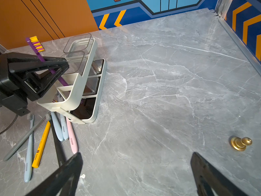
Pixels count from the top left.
the toothbrush holder at pixel (x=78, y=88) horizontal offset from tool tip = Left by 13.4 cm
the gold chess pawn at pixel (x=240, y=143) sideways correction = Right by 20.5 cm
forward fingertip travel left to the toothbrush holder at pixel (x=78, y=88) = 16.7 cm
the gold chess pawn at pixel (x=240, y=143) distance from lens = 21.7 cm
